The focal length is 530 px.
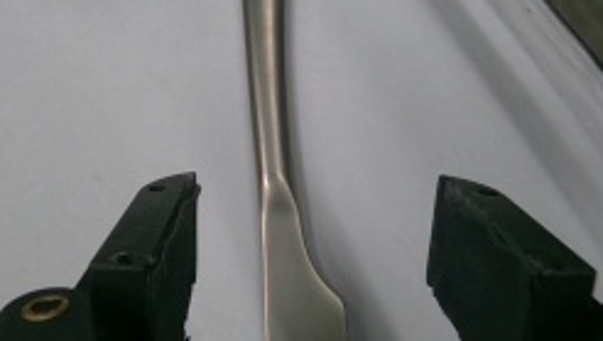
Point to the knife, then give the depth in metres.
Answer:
[270,101], 0.161 metres

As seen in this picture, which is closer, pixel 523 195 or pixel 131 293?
pixel 131 293

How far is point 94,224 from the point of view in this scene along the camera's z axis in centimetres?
15.3

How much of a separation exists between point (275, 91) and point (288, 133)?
0.046 ft

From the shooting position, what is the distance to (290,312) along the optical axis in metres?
0.14

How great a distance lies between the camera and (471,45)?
0.534ft

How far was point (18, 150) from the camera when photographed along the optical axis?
16.2 cm

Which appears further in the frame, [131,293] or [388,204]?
[388,204]

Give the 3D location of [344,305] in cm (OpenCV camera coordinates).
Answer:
(1.1, 3.5, 14.1)

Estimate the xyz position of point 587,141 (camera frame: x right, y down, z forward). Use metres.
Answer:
(0.077, -0.008, 0.151)

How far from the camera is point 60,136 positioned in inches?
6.40

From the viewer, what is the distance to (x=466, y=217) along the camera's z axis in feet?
0.29

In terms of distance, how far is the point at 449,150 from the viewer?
0.501ft

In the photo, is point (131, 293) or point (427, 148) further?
point (427, 148)

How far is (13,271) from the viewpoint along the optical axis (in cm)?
15.0

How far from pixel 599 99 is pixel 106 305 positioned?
144 mm

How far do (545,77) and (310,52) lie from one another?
0.224 feet

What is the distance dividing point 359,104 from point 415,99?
16 mm
